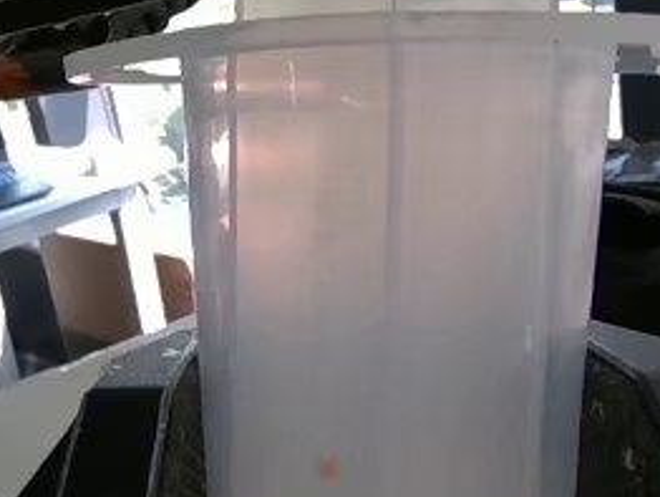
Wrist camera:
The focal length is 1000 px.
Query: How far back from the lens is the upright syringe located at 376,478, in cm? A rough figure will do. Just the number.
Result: 8
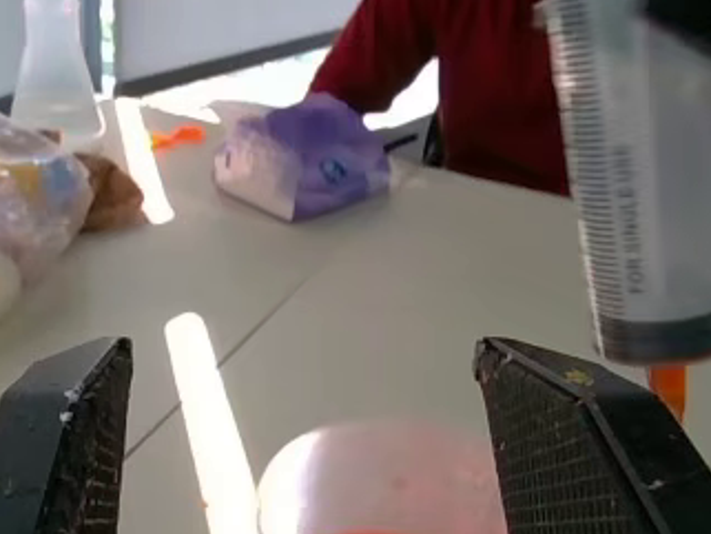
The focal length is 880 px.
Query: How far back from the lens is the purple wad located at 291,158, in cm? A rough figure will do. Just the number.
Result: 69
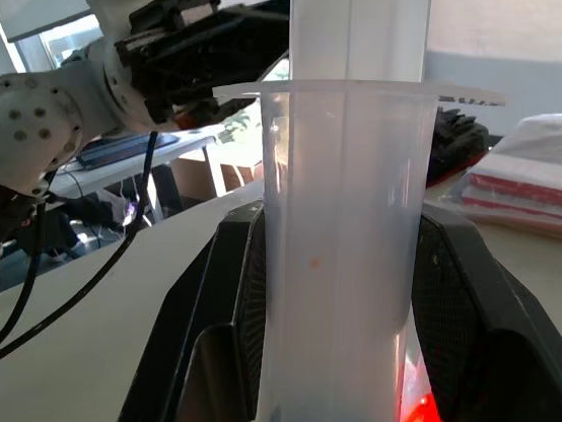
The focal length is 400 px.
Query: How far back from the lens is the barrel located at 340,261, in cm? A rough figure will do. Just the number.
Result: 8
